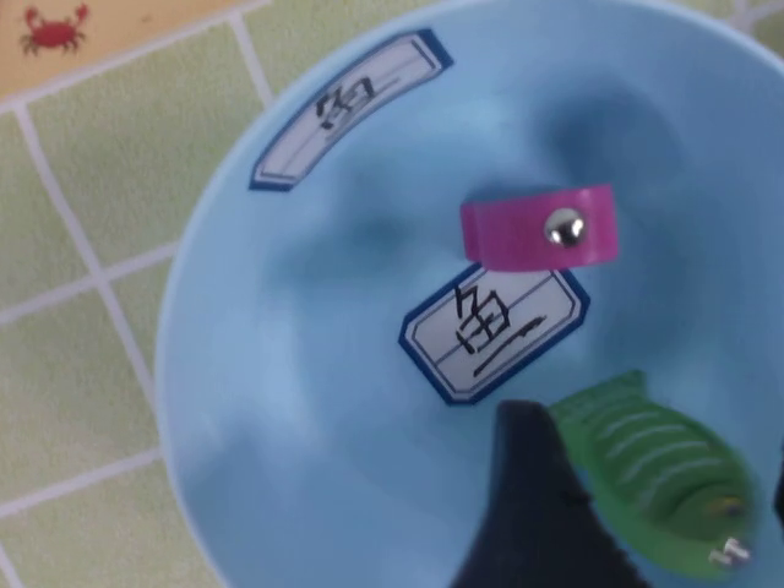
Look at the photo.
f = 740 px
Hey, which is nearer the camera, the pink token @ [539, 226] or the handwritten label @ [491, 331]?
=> Of the pink token @ [539, 226] and the handwritten label @ [491, 331], the one in front from the camera's view is the pink token.
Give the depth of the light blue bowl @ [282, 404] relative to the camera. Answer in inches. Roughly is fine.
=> The distance between the lens and the light blue bowl @ [282, 404] is 6 in.
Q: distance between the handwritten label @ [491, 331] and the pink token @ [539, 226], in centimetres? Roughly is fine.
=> A straight line from the handwritten label @ [491, 331] to the pink token @ [539, 226] would be 5 cm long.
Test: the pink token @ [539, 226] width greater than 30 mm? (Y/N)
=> N.
